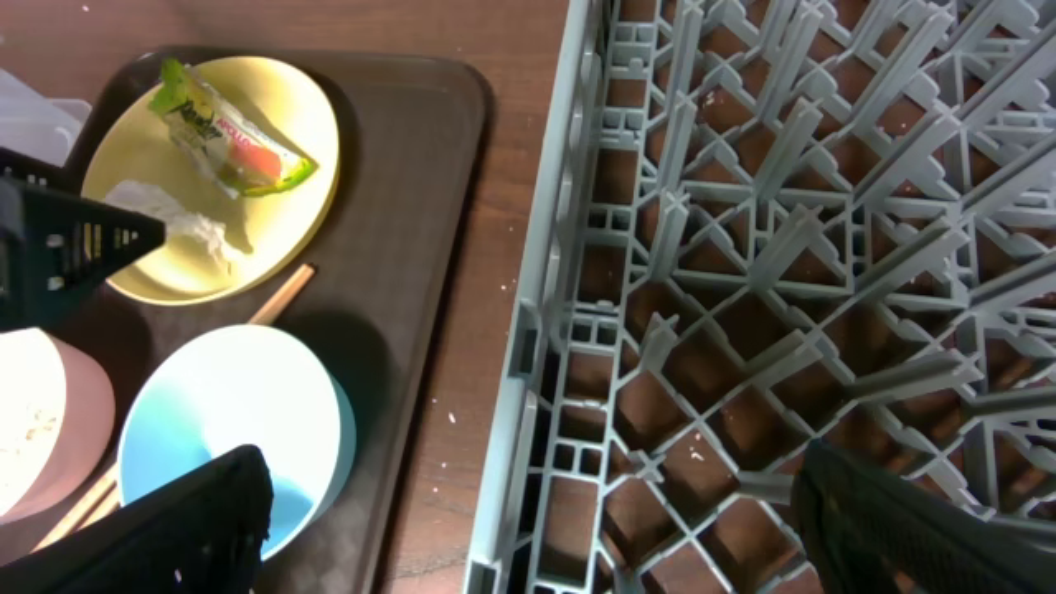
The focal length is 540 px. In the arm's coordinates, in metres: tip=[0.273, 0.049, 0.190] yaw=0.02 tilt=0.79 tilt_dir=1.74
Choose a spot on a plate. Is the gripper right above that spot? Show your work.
Plate: at (177, 278)
Going straight down, the gripper lands at: (579, 491)
Offset right in the image ≈ -0.258 m
Offset up in the image ≈ 0.129 m
Image right, in the arm's axes = (cos(yaw), sin(yaw)) = (cos(0.02), sin(0.02)) = (1.000, 0.020)
Image up, in the arm's axes = (-sin(yaw), cos(yaw)) = (-0.020, 1.000)
Move = offset right × image right + offset up × image up = -0.258 × (1.000, 0.020) + 0.129 × (-0.020, 1.000) = (-0.261, 0.124) m
Target = tip + move = (0.273, 0.049) + (-0.261, 0.124) = (0.012, 0.173) m
Length of the move = √((-0.261)² + 0.124²) = 0.289 m
Lined up (within 0.02 m)? 0.289 ≥ 0.02, so no
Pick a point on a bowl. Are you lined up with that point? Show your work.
Bowl: at (56, 393)
Going straight down, the gripper lands at: (579, 491)
Offset right in the image ≈ -0.290 m
Offset up in the image ≈ 0.049 m
Image right, in the arm's axes = (cos(yaw), sin(yaw)) = (cos(0.02), sin(0.02)) = (1.000, 0.020)
Image up, in the arm's axes = (-sin(yaw), cos(yaw)) = (-0.020, 1.000)
Move = offset right × image right + offset up × image up = -0.290 × (1.000, 0.020) + 0.049 × (-0.020, 1.000) = (-0.291, 0.043) m
Target = tip + move = (0.273, 0.049) + (-0.291, 0.043) = (-0.018, 0.092) m
Length of the move = √((-0.291)² + 0.043²) = 0.294 m
Lined up (within 0.02 m)? 0.294 ≥ 0.02, so no
